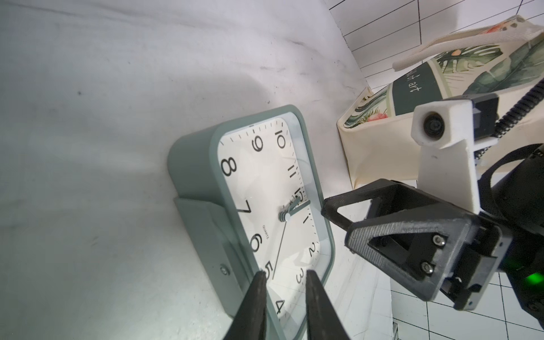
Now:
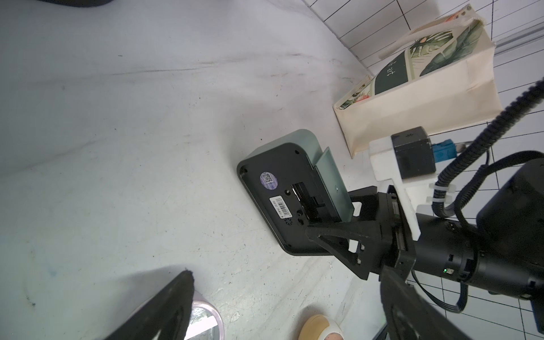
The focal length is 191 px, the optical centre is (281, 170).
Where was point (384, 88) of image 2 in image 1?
[409, 108]
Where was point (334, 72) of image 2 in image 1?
[338, 77]
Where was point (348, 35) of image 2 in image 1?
[354, 34]
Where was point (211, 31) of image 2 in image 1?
out of view
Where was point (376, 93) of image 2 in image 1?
[397, 113]
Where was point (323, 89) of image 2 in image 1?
[327, 99]
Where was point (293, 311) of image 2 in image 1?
out of view
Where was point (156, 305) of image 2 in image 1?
on the gripper
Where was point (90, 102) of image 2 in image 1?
out of view
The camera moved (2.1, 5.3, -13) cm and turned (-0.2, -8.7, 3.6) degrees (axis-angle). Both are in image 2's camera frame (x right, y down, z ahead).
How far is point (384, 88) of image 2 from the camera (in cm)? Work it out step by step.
Same point in image 1: (409, 108)
Lens distortion: small
With the camera's turn undone = (409, 108) rotated by (0.2, 8.7, -3.6) degrees = (451, 90)
Parallax in x = 451 - 384 = 67 px
Pixels from centre = 451 - 281 = 170 px
Depth = (focal length * move right - pixels from centre * move ahead) / parallax = (191 * 2.1 - 170 * (-13)) / 67 = (401.1 - (-2210)) / 67 = 2611.1 / 67 = 39.0 cm
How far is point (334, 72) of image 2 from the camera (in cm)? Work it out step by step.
Same point in image 1: (338, 77)
Lens distortion: small, but non-square pixels can throw off triangulation
Estimated depth ≈ 47.7 cm
